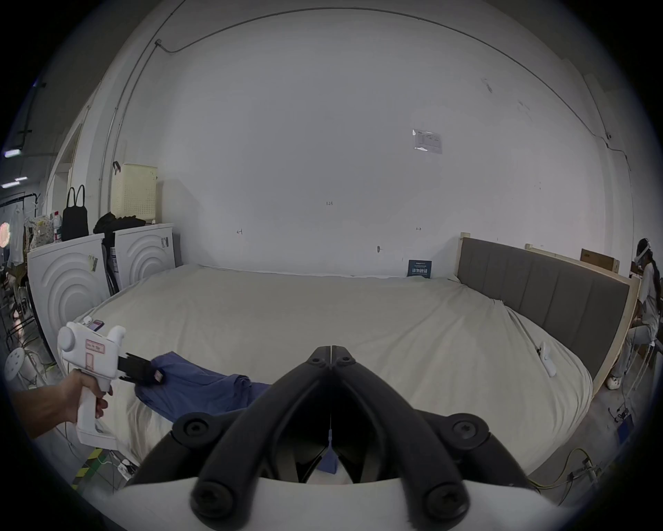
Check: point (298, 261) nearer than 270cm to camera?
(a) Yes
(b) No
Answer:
(a) Yes
